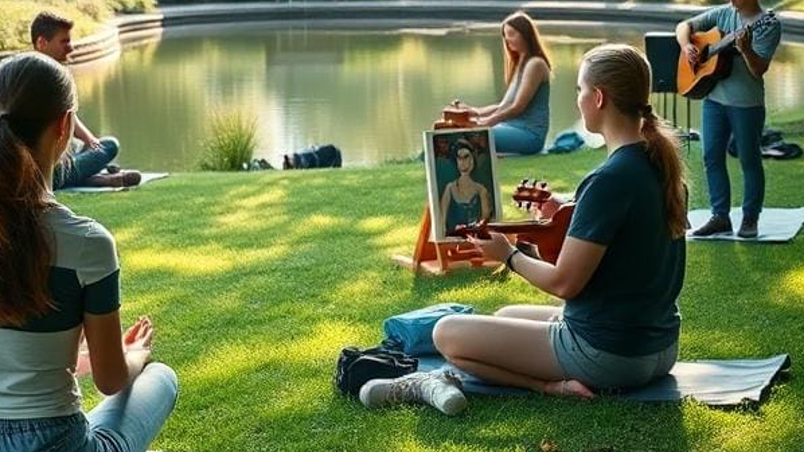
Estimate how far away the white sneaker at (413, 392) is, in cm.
498.8
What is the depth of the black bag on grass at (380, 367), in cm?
515.6
